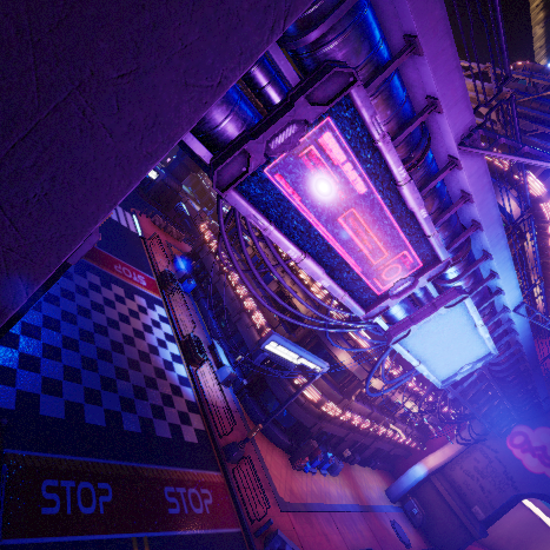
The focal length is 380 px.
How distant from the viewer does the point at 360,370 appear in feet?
80.9

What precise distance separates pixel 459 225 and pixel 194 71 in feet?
32.9

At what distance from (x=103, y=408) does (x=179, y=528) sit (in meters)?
5.61

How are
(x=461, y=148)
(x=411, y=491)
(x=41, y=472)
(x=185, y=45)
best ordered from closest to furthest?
(x=185, y=45) < (x=461, y=148) < (x=41, y=472) < (x=411, y=491)

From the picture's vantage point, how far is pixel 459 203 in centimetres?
1034

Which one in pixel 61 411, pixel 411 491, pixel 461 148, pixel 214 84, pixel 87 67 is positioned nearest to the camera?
pixel 87 67

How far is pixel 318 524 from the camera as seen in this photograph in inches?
898

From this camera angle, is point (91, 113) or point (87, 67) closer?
point (87, 67)

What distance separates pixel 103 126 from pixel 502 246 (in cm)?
1276

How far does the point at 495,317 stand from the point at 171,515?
15536 mm

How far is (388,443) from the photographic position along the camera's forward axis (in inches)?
1417

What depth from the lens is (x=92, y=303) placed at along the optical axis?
21462 mm

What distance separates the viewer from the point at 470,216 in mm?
11615

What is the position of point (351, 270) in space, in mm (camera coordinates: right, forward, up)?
(1992, 9818, 156)

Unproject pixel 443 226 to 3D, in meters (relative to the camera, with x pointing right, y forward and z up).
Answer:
(4.94, 10.96, 1.45)

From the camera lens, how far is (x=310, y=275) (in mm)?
9117

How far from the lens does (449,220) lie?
10.9 meters

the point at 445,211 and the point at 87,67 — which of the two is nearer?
the point at 87,67

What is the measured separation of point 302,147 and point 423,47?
295 cm

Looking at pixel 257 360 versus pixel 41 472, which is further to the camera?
pixel 257 360

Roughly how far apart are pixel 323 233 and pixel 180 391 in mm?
16712

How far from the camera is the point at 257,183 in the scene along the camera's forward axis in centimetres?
701

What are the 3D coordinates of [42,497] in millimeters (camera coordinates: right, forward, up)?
(-7088, 12080, -6741)
